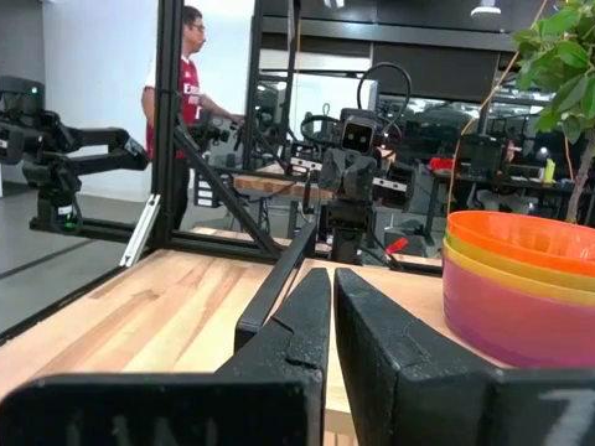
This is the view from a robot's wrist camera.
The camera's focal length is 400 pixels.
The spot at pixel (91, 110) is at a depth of 405.0cm.
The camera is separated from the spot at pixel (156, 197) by 78.4cm.
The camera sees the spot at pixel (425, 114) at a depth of 407.2cm.
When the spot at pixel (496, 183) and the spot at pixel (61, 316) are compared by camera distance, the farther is the spot at pixel (496, 183).
